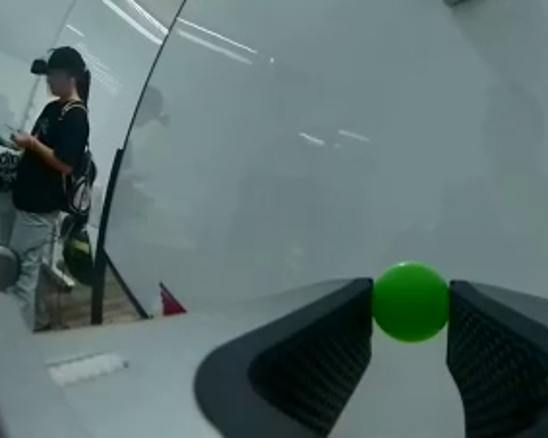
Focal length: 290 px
What distance separates the small green ball from the camera? Tell me briefly. It may not be in the frame, in which case answer 'missing'.
=> That's 4.3 inches.
Give me the depth of the point at (529, 74). Tell me briefly.
=> About 6.7 inches.
Between the point at (521, 26) and the point at (233, 293), which is at greater depth? Tell me briefly.
=> The point at (233, 293) is the more distant one.
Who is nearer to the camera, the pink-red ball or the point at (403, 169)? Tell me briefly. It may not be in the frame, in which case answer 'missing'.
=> missing
